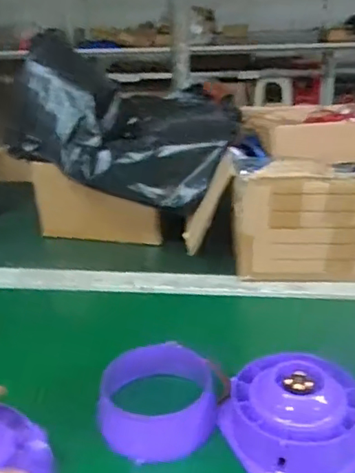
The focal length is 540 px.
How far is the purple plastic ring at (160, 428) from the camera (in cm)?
57.5
